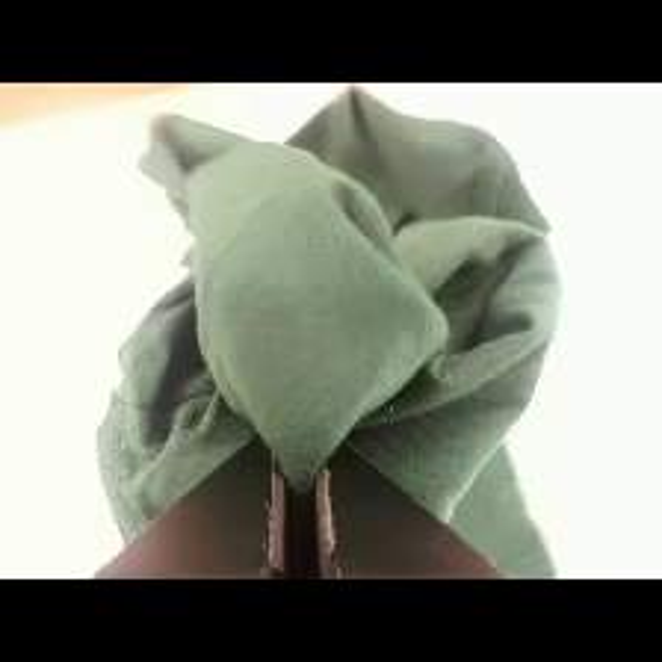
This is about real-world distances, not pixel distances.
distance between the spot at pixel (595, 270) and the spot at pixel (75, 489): 0.402 meters
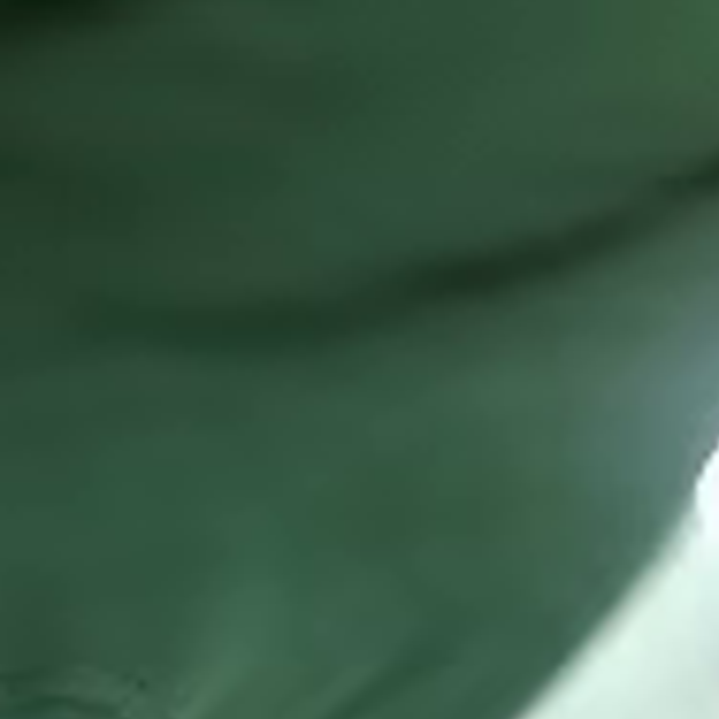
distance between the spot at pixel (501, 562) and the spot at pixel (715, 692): 0.123 meters
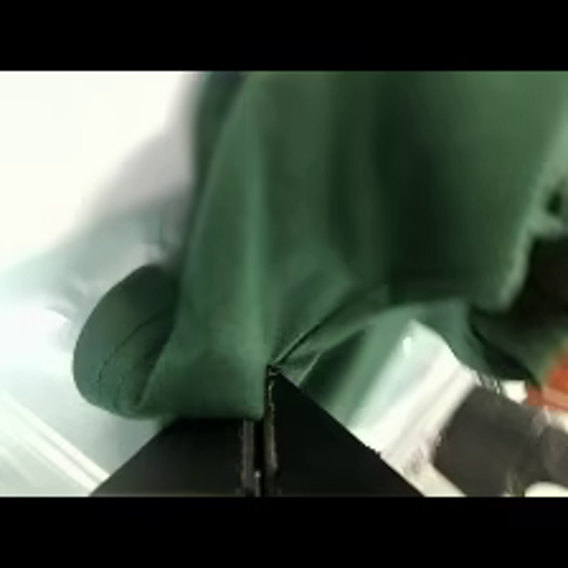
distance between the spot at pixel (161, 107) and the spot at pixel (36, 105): 0.036 meters
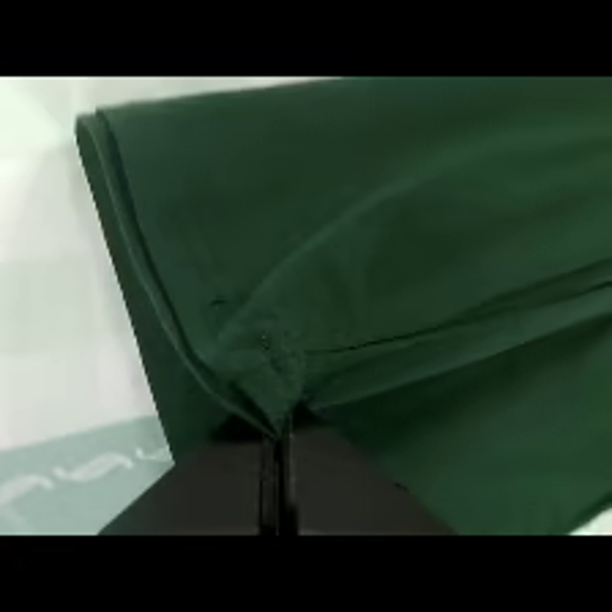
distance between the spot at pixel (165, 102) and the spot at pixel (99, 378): 0.120 meters
